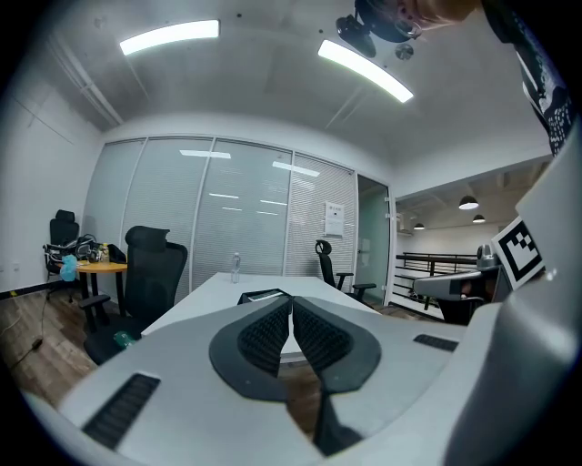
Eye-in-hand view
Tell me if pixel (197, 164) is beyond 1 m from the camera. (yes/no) yes
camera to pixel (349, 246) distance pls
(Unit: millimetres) 1930 mm
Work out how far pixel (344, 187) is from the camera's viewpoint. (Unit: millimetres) 1978 mm
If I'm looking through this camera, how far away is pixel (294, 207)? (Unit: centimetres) 172.9 cm
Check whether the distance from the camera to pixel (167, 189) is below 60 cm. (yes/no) no
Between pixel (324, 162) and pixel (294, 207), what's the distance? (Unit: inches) 35.5 in
